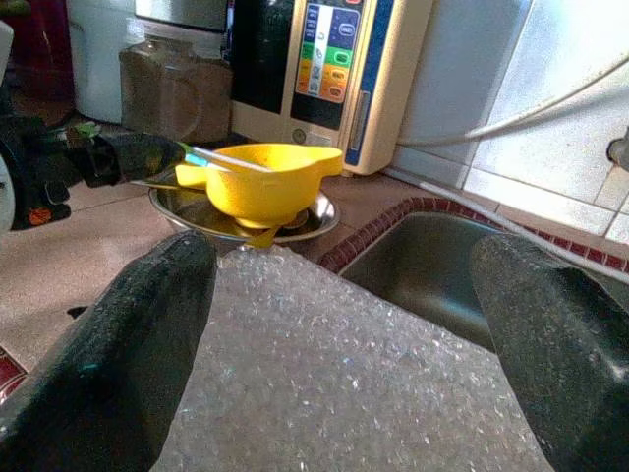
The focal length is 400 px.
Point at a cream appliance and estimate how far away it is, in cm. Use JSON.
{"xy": [324, 68], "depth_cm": 46.0}
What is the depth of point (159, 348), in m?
0.067
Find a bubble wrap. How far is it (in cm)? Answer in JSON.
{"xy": [315, 376], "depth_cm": 18.0}
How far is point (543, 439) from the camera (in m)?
0.074
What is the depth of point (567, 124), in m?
0.499
